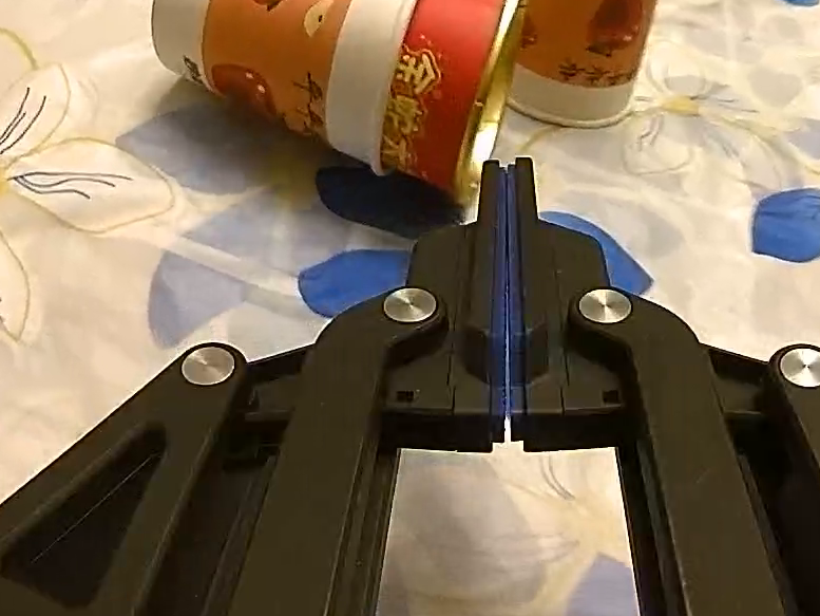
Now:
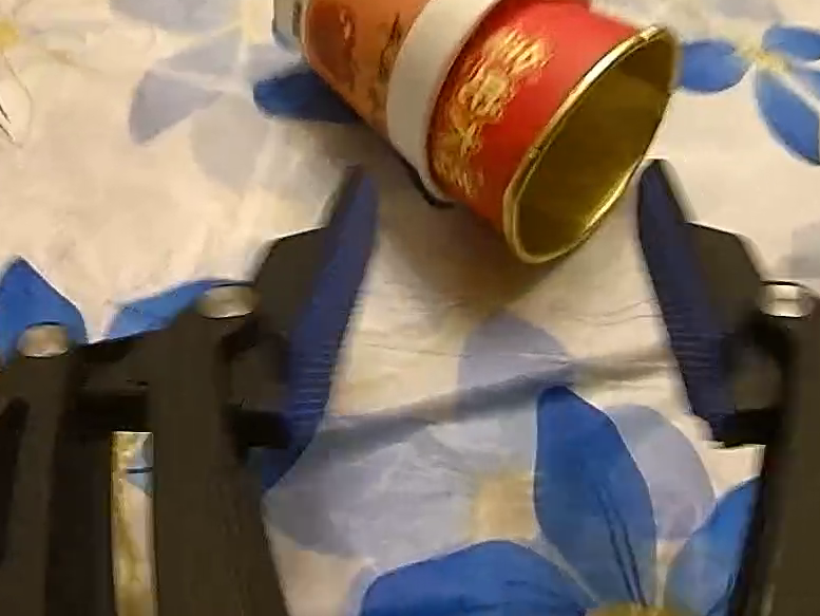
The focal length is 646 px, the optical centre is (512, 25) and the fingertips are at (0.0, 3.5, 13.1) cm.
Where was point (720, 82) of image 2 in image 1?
[817, 246]
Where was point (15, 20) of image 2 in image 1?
[1, 161]
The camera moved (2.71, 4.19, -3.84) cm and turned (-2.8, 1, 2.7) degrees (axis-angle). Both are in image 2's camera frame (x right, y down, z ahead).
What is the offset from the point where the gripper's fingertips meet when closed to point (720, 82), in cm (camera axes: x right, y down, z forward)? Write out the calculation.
Match in image 1: (817, 246)
Lens distortion: too large to triangulate
Depth by eye ≈ 24.9 cm
Right of the camera ≈ 8.3 cm
Down from the camera ≈ 2.3 cm
Offset = (right, down, depth) − fingertips = (8.3, 2.3, 24.9) − (0.0, 3.5, 13.1) = (8.3, -1.2, 11.8) cm
Between the fingers? no
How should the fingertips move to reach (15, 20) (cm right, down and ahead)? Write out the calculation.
Match in image 1: (1, 161)
Lens distortion: too large to triangulate
Depth by eye ≈ 18.3 cm
Right of the camera ≈ -18.1 cm
Down from the camera ≈ -0.2 cm
Offset = (right, down, depth) − fingertips = (-18.1, -0.2, 18.3) − (0.0, 3.5, 13.1) = (-18.1, -3.7, 5.2) cm
Between the fingers? no
